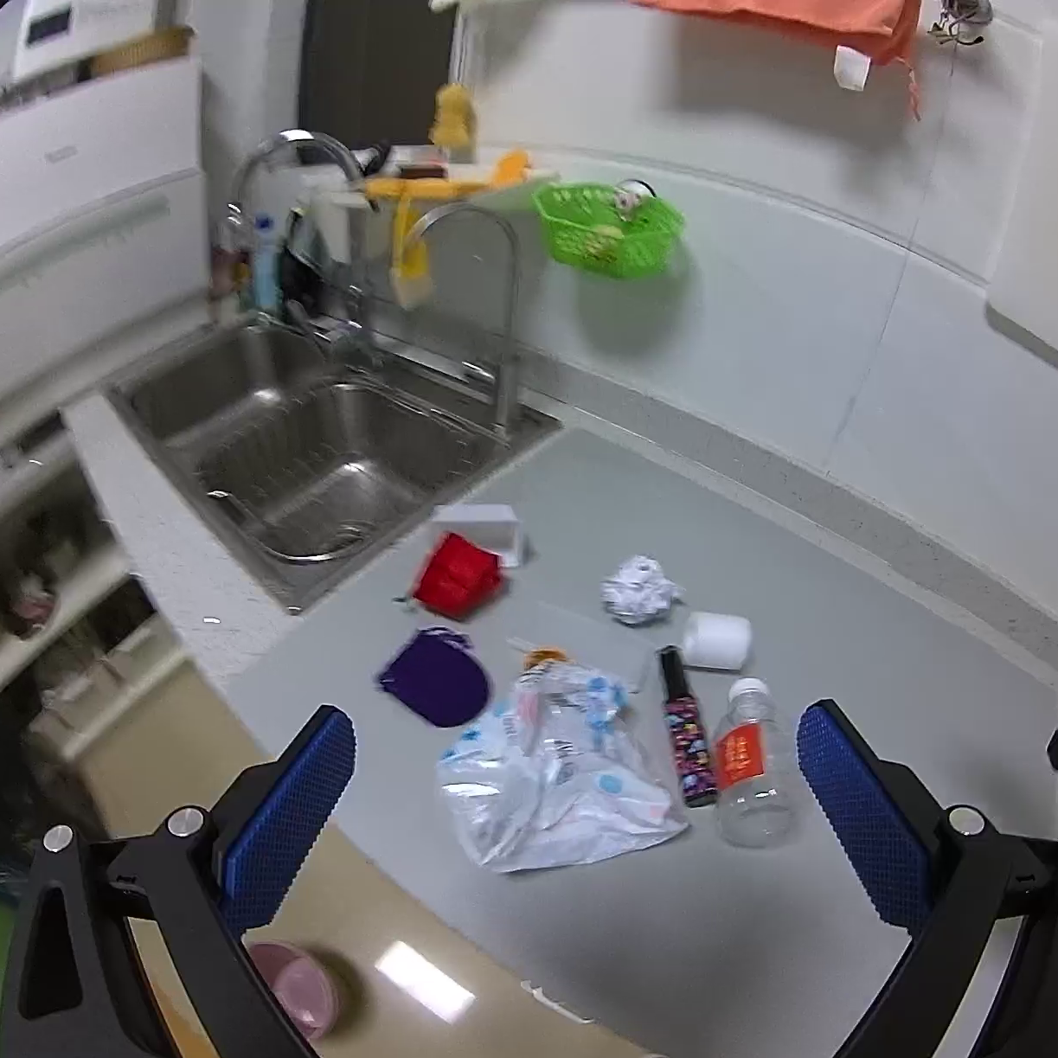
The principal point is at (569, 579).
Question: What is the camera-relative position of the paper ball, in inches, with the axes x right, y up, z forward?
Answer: 2.1, -0.9, 16.5

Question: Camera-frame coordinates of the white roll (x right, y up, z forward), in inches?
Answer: 4.4, -2.4, 15.6

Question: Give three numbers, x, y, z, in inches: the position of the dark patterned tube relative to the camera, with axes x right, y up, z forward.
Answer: 3.1, -4.8, 13.9

